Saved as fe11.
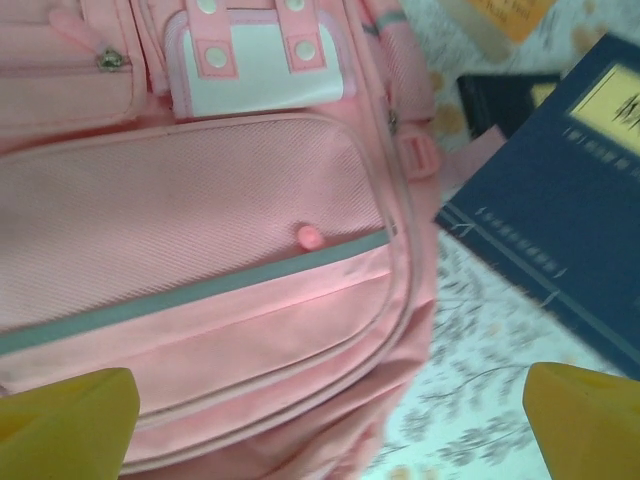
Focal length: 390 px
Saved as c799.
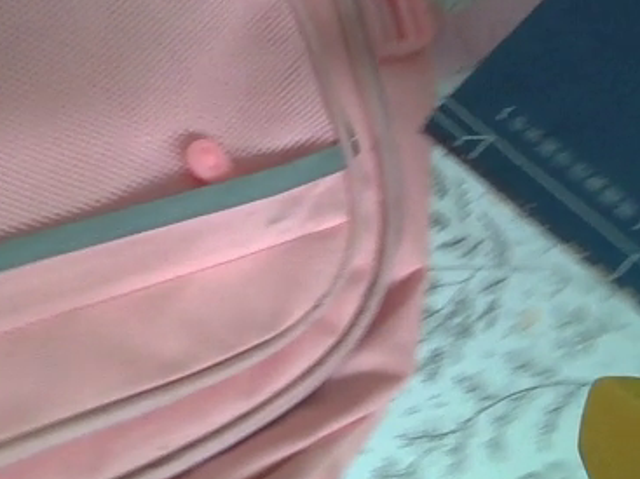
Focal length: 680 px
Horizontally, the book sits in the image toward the right.
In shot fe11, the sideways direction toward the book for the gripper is right.
